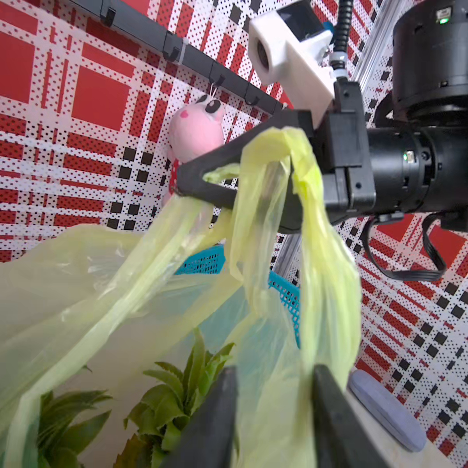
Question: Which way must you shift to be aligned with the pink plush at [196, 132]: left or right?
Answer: left

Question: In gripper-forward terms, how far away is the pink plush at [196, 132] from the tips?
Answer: 373 mm

